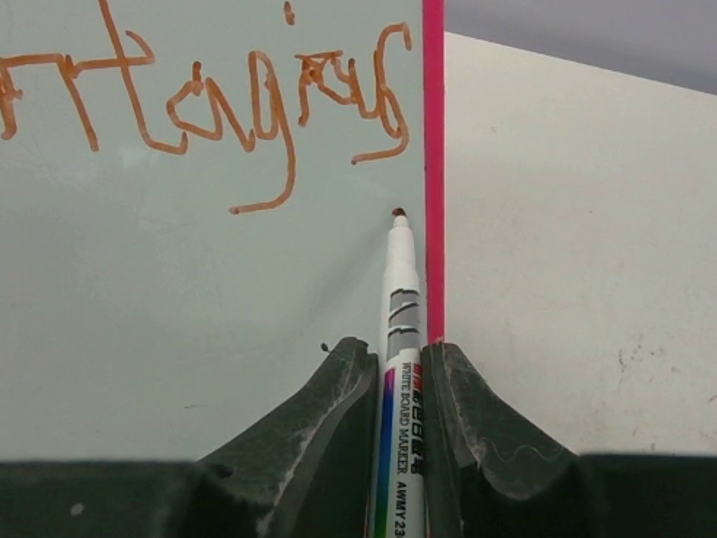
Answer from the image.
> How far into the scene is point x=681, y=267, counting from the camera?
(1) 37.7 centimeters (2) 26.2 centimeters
(1) 37.7 centimeters
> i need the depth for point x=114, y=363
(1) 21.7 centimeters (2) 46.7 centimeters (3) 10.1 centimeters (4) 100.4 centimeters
(1) 21.7 centimeters
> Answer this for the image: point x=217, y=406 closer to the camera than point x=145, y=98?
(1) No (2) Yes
(1) No
